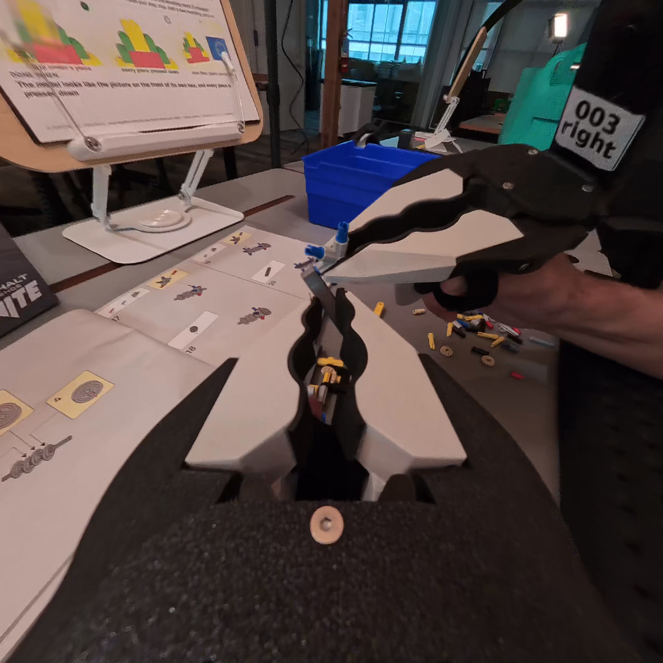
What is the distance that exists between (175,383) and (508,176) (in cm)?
26.5

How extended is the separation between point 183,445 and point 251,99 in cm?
51.6

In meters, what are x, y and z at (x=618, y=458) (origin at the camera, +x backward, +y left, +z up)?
(-0.197, -0.203, -0.089)

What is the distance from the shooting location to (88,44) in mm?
270

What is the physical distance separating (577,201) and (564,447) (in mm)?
175

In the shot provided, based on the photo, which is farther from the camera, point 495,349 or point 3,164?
point 3,164

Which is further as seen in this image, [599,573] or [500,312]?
[500,312]

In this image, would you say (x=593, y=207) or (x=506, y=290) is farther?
(x=506, y=290)

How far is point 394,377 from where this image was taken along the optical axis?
88mm

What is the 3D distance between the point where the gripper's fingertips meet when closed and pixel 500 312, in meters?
0.149

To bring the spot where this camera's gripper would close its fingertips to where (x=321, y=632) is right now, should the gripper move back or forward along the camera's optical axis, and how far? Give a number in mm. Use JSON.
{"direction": "back", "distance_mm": 114}

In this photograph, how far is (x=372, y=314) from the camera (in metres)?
0.118

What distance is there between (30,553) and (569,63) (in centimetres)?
144.5

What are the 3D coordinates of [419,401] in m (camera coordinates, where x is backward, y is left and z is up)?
(-0.079, -0.025, -0.020)

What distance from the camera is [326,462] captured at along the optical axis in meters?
0.191

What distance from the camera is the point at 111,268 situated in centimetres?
35.4

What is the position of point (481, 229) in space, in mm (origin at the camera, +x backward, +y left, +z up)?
(-142, -77, 52)

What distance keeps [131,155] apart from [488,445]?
41.7 cm

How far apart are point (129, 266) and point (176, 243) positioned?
7.2 centimetres

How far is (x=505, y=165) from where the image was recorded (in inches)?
6.41

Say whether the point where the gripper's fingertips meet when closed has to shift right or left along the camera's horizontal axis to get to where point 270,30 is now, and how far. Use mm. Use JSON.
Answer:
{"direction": "left", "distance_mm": 127}

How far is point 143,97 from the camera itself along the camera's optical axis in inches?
12.06

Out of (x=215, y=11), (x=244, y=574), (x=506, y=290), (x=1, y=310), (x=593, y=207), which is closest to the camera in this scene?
(x=244, y=574)

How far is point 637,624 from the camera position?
5.30 inches

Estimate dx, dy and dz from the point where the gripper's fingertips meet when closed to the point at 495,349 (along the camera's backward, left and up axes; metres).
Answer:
(-0.145, -0.175, -0.033)

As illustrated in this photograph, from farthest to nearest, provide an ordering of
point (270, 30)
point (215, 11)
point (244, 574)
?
point (270, 30), point (215, 11), point (244, 574)

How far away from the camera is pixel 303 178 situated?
2.314 feet
